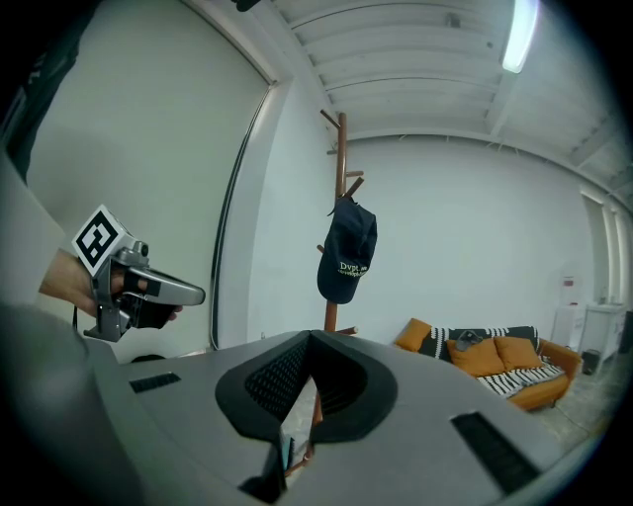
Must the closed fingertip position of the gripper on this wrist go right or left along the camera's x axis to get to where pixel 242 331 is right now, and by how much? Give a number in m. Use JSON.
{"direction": "left", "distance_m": 0.324}

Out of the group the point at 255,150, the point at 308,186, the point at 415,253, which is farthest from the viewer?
the point at 415,253

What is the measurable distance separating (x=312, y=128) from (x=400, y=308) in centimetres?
174.4

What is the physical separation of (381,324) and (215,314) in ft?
4.37

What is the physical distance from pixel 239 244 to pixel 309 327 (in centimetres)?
88.5

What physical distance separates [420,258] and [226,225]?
1487 millimetres

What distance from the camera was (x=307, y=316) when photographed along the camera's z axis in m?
1.12

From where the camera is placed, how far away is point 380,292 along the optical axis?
1303 mm

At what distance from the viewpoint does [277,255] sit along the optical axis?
30.00 inches

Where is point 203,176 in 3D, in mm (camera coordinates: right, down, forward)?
(-541, -381, 562)

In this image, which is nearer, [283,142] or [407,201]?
[283,142]

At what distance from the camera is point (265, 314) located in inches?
27.21

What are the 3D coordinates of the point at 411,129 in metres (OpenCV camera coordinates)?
(0.998, -1.320, 1.121)

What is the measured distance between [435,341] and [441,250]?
78.8 cm

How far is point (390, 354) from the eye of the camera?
2.63 inches

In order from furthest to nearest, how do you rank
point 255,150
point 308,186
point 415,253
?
1. point 415,253
2. point 308,186
3. point 255,150

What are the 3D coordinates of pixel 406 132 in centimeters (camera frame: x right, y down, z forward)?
(95.4, -131.4, 117.7)

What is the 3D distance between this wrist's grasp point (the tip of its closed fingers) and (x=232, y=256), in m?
0.68

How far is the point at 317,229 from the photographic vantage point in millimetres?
1238

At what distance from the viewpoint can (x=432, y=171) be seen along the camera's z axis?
45.42 inches

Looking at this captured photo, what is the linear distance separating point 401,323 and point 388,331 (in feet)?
0.46

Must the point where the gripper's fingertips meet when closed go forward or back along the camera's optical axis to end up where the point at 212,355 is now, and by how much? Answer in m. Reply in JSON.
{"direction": "back", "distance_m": 0.048}

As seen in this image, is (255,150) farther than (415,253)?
No

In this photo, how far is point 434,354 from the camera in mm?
909

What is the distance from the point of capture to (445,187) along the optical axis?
1098 mm

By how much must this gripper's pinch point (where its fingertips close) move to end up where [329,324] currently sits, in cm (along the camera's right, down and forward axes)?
(4.4, 14.0, 28.7)

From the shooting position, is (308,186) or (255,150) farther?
(308,186)
